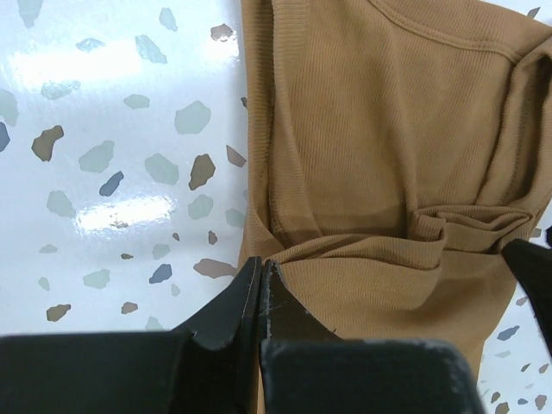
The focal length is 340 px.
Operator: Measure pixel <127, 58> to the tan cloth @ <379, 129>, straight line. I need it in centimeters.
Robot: It's about 13.1 centimetres.
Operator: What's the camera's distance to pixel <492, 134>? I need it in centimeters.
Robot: 19.8 centimetres from the camera.
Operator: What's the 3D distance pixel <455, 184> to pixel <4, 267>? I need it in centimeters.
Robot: It comes to 25.7 centimetres.
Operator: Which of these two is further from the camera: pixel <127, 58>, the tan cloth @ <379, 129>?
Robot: The tan cloth @ <379, 129> is further away.
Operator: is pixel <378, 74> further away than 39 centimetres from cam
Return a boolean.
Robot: False
